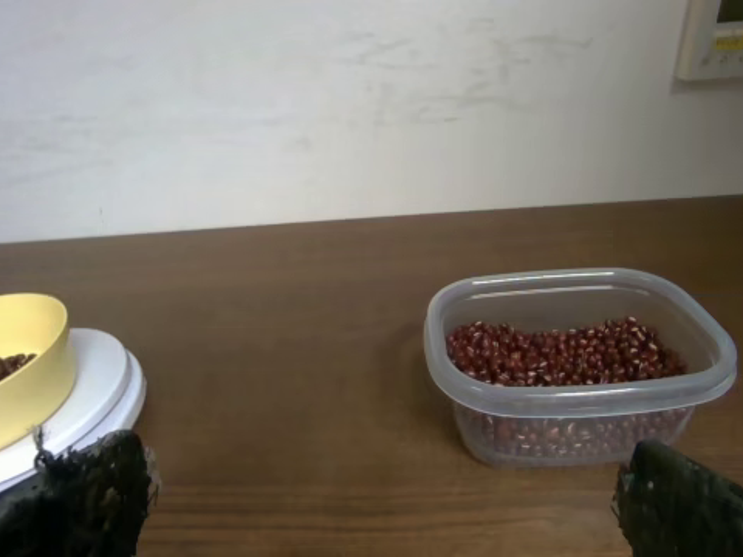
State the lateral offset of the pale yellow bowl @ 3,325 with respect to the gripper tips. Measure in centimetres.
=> left: 26.4
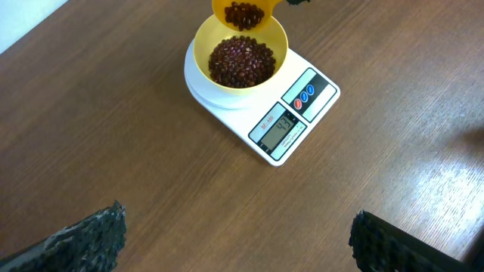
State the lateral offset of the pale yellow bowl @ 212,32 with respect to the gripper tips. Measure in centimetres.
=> left: 4.1
